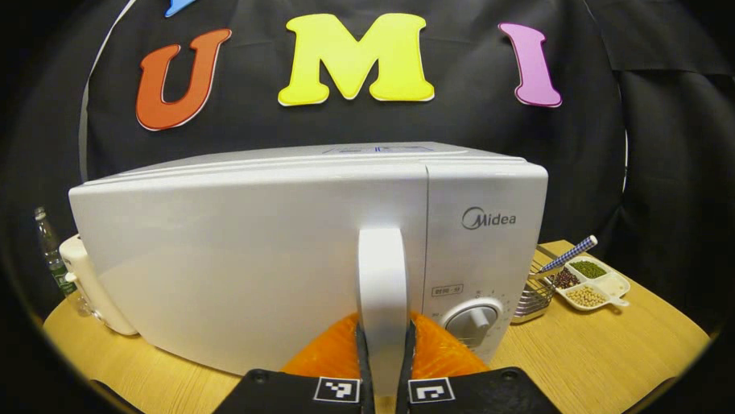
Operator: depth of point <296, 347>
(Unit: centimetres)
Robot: That's 13.9 cm.
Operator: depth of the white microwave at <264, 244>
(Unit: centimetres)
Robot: That's 11.7 cm.
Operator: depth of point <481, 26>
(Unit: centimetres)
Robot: That's 46.7 cm.
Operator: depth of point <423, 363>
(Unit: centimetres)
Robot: That's 8.2 cm.
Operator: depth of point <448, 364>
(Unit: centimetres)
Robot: That's 7.9 cm.
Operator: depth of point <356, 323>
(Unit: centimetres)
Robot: That's 11.2 cm.
